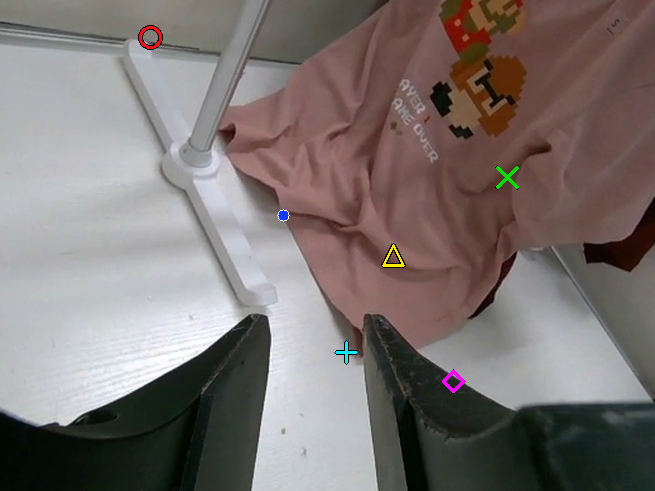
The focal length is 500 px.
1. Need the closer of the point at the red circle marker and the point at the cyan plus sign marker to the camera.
the point at the cyan plus sign marker
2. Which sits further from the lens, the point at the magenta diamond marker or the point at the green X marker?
the point at the green X marker
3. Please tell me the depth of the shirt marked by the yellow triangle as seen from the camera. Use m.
0.605 m
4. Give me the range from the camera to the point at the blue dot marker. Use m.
0.588 m
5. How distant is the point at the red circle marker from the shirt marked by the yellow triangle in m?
0.429 m
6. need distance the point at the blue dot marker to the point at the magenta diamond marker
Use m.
0.508 m
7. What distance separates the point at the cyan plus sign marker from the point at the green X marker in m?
0.290 m
